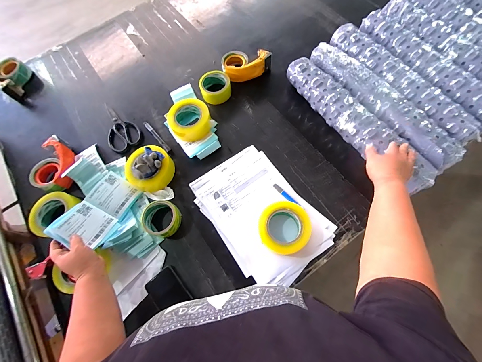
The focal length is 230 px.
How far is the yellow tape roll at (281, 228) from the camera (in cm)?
57.1
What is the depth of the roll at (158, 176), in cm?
66.1
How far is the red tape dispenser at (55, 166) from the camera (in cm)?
68.1
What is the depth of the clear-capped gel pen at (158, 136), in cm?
71.3
